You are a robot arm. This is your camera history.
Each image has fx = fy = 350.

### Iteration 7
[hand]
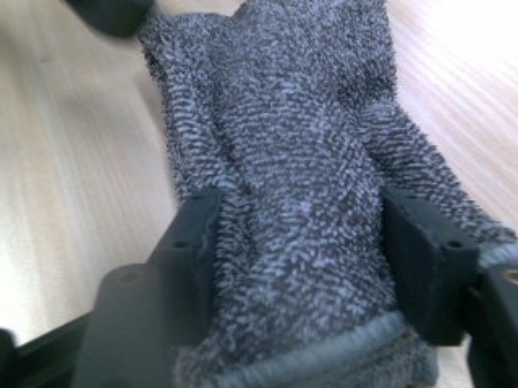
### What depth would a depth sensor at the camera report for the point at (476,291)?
Roughly 65 millimeters.

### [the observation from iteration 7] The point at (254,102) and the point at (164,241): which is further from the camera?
The point at (254,102) is the farther one.

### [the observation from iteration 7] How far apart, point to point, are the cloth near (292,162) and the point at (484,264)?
My estimate is 50 millimeters.


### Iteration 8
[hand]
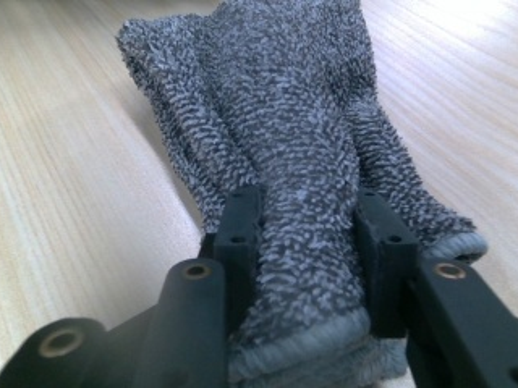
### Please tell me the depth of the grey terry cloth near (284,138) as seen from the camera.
It's roughly 96 millimeters from the lens.


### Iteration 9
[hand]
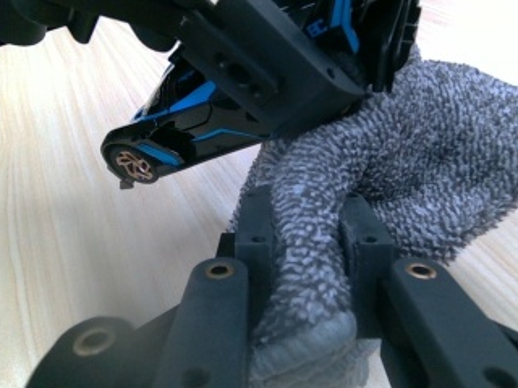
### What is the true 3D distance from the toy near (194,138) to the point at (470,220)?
I'd say 91 millimeters.

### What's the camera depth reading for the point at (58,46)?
It's 394 millimeters away.


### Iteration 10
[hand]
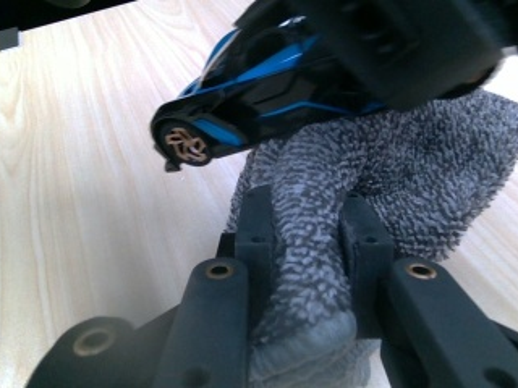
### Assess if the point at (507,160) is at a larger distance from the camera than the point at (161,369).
Yes

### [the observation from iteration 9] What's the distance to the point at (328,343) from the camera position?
I'd estimate 68 millimeters.

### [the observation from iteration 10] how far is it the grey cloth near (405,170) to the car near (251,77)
~55 millimeters


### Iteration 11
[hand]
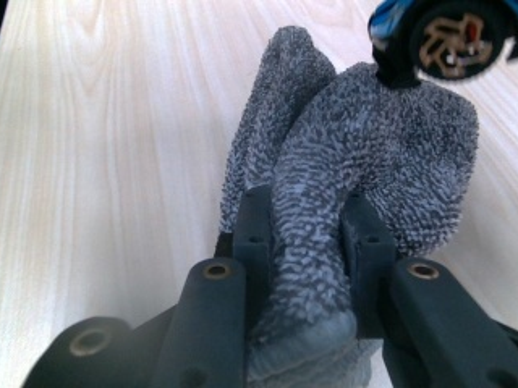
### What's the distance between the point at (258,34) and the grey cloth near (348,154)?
roughly 188 millimeters

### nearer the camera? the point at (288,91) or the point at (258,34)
The point at (288,91) is closer.

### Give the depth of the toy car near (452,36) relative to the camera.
I'd estimate 85 millimeters.


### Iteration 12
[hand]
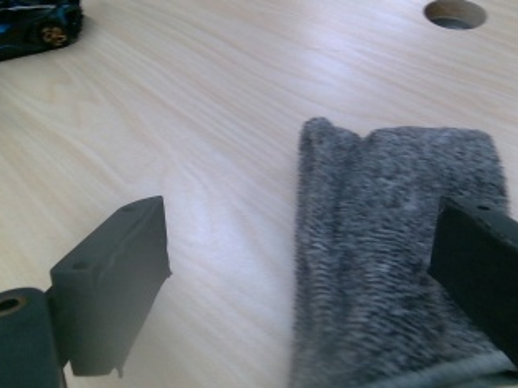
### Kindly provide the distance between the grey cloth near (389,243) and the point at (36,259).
179 millimeters or so.

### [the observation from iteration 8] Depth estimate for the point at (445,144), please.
Roughly 139 millimeters from the viewpoint.

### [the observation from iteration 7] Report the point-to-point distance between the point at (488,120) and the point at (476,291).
About 103 millimeters apart.

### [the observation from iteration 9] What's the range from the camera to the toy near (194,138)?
About 126 millimeters from the camera.

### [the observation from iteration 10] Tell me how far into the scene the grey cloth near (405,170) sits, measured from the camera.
It's 106 millimeters away.

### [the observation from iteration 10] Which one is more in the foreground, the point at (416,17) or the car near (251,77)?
The point at (416,17), I think.

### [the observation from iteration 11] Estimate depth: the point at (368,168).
Somewhere near 101 millimeters.

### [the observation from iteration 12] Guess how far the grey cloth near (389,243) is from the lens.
Roughly 147 millimeters.

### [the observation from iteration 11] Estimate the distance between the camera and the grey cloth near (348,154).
96 millimeters, roughly.

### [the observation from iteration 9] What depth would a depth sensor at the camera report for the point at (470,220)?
95 millimeters.

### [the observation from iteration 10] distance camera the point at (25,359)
Its depth is about 173 millimeters.

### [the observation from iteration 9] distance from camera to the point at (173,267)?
The point at (173,267) sits about 202 millimeters away.

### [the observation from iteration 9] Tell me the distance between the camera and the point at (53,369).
Roughly 50 millimeters.

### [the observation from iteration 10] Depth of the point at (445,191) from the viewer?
About 102 millimeters from the camera.

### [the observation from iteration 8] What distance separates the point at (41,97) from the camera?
155 millimeters, roughly.

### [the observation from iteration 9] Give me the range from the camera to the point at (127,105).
308 millimeters, roughly.

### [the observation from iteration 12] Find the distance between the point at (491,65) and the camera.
Depth: 244 millimeters.

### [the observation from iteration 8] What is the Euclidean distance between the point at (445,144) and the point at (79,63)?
approx 167 millimeters

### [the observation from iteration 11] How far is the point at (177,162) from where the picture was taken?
About 194 millimeters.

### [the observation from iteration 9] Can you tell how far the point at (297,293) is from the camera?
Approximately 72 millimeters.

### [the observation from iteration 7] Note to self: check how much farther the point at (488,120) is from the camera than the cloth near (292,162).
It's 49 millimeters deeper.

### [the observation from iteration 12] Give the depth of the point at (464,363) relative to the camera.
Its depth is about 103 millimeters.

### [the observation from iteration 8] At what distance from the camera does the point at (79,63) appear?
167 millimeters from the camera.

